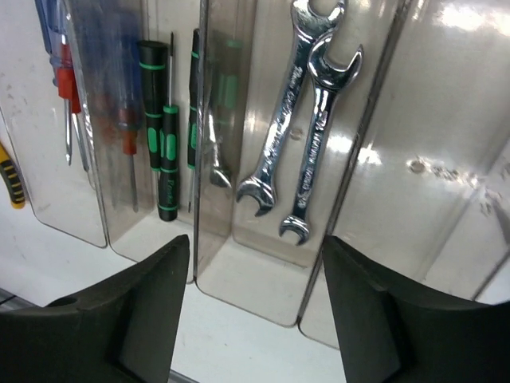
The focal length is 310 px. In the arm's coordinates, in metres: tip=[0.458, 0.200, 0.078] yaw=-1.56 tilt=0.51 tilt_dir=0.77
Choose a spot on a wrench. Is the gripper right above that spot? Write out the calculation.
Wrench: at (311, 25)
Going straight down, the gripper lands at: (300, 172)
Error right in the picture ≈ 0.003 m
Error up in the picture ≈ 0.091 m
Picture right, in the arm's axes = (cos(yaw), sin(yaw)) = (cos(-1.56), sin(-1.56)) = (0.011, -1.000)
Picture up, in the arm's axes = (-sin(yaw), cos(yaw)) = (1.000, 0.011)
Move = error right × picture right + error up × picture up = 0.003 × (0.011, -1.000) + 0.091 × (1.000, 0.011) = (0.091, -0.002) m
New position = tip + move = (0.458, 0.200) + (0.091, -0.002) = (0.549, 0.198) m
Length of the move = √(0.091² + (-0.002)²) = 0.091 m
Lined up (within 0.02 m)? 0.091 ≥ 0.02, so no
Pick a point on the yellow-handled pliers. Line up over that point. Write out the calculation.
Yellow-handled pliers: at (8, 171)
Going straight down, the gripper lands at: (300, 172)
Error right in the picture ≈ -0.320 m
Error up in the picture ≈ -0.042 m
Picture right, in the arm's axes = (cos(yaw), sin(yaw)) = (cos(-1.56), sin(-1.56)) = (0.011, -1.000)
Picture up, in the arm's axes = (-sin(yaw), cos(yaw)) = (1.000, 0.011)
Move = error right × picture right + error up × picture up = -0.320 × (0.011, -1.000) + (-0.042) × (1.000, 0.011) = (-0.046, 0.320) m
New position = tip + move = (0.458, 0.200) + (-0.046, 0.320) = (0.412, 0.520) m
Length of the move = √((-0.046)² + 0.320²) = 0.323 m
Lined up before moving (within 0.02 m)? 0.323 ≥ 0.02, so no
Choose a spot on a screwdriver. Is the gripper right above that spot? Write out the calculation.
Screwdriver: at (169, 177)
Going straight down, the gripper lands at: (300, 172)
Error right in the picture ≈ -0.104 m
Error up in the picture ≈ -0.015 m
Picture right, in the arm's axes = (cos(yaw), sin(yaw)) = (cos(-1.56), sin(-1.56)) = (0.011, -1.000)
Picture up, in the arm's axes = (-sin(yaw), cos(yaw)) = (1.000, 0.011)
Move = error right × picture right + error up × picture up = -0.104 × (0.011, -1.000) + (-0.015) × (1.000, 0.011) = (-0.016, 0.104) m
New position = tip + move = (0.458, 0.200) + (-0.016, 0.104) = (0.442, 0.304) m
Length of the move = √((-0.016)² + 0.104²) = 0.105 m
Lined up (within 0.02 m)? 0.105 ≥ 0.02, so no
